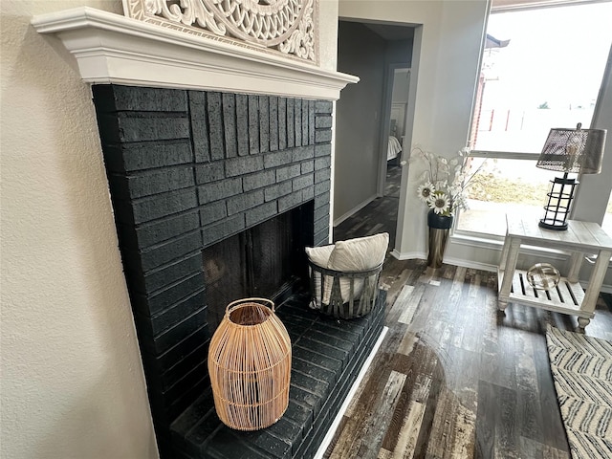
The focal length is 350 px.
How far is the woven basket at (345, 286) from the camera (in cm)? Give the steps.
Edges: (310, 289), (380, 289)
Real size ≈ 35.8 cm
Size in the image = 380 − 310 = 70 px
Depth = focal length × real size ÷ size in the image = 350 × 35.8 ÷ 70 = 179.0 cm
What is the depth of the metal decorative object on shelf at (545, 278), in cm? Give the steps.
Edges: (526, 276), (560, 276)
Real size ≈ 25.0 cm
Size in the image = 560 − 526 = 34 px
Depth = focal length × real size ÷ size in the image = 350 × 25.0 ÷ 34 = 257.4 cm
